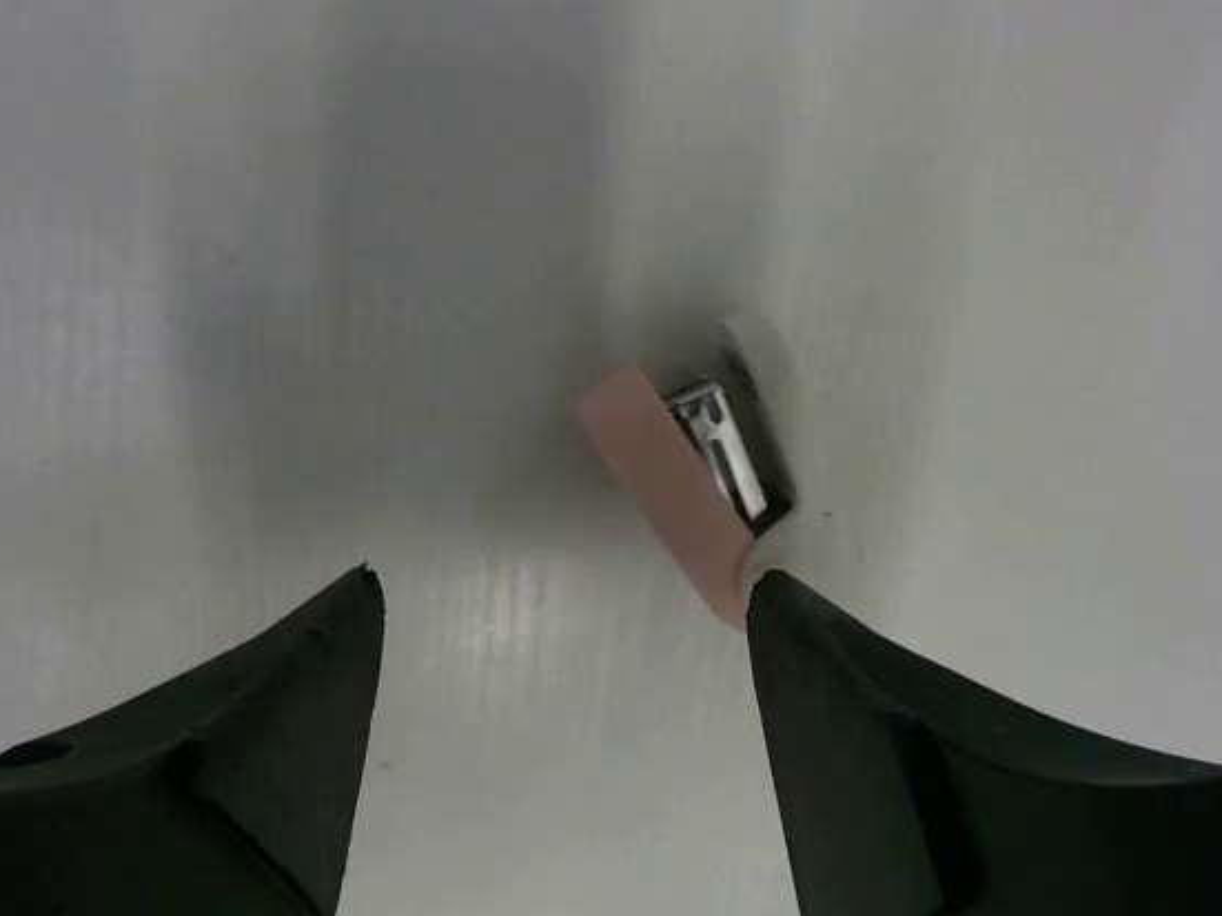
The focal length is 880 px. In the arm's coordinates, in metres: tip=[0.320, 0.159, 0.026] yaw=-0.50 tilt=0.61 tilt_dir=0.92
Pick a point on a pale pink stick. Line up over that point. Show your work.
Pale pink stick: at (637, 435)
Where the gripper would land: (545, 511)
Offset right in the image ~ 0.017 m
Offset up in the image ~ 0.022 m
Image right, in the arm's axes = (cos(yaw), sin(yaw)) = (cos(-0.50), sin(-0.50)) = (0.878, -0.479)
Image up, in the arm's axes = (-sin(yaw), cos(yaw)) = (0.479, 0.878)
Move = offset right * image right + offset up * image up = 0.017 * (0.878, -0.479) + 0.022 * (0.479, 0.878) = (0.025, 0.011) m
New position = tip + move = (0.320, 0.159) + (0.025, 0.011) = (0.345, 0.170) m
Length of the move = sqrt(0.025**2 + 0.011**2) = 0.027 m
Lined up to begin with (within 0.02 m)? 0.027 >= 0.02, so no
